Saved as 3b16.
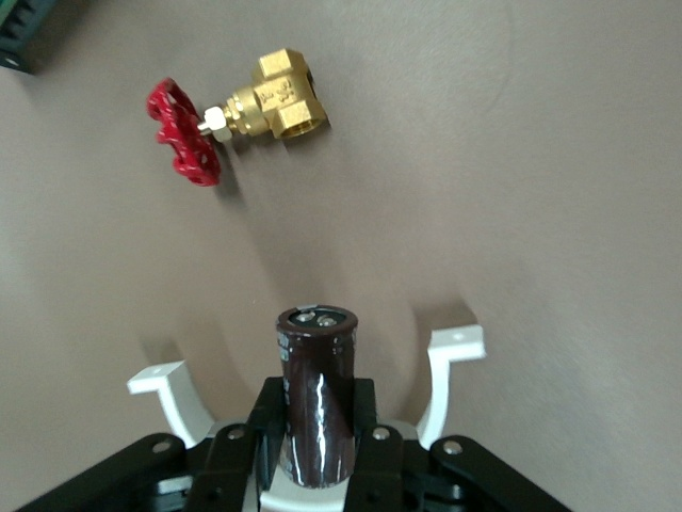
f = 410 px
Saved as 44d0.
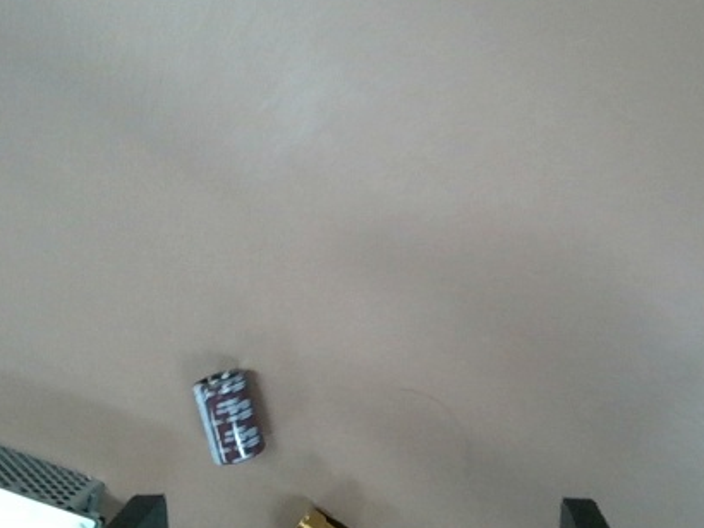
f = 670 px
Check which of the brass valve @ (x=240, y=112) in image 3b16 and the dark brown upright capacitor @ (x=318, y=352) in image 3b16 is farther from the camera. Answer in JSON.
{"estimate": "brass valve"}
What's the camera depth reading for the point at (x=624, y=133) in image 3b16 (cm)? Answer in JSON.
{"estimate_cm": 18.3}
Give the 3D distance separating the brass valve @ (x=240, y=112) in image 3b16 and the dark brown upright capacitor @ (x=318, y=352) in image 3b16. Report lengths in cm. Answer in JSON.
{"estimate_cm": 12.1}
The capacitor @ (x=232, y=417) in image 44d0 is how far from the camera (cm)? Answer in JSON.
{"estimate_cm": 36.8}
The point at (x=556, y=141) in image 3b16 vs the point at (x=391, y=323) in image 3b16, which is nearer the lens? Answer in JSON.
{"estimate": "point at (x=556, y=141) in image 3b16"}
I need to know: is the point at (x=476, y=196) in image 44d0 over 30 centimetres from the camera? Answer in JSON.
{"estimate": true}
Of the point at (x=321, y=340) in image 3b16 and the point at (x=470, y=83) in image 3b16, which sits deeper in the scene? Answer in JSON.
{"estimate": "point at (x=470, y=83) in image 3b16"}
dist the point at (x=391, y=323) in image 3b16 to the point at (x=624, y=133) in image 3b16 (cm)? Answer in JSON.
{"estimate_cm": 14.1}
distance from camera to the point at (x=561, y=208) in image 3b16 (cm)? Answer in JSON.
{"estimate_cm": 19.4}
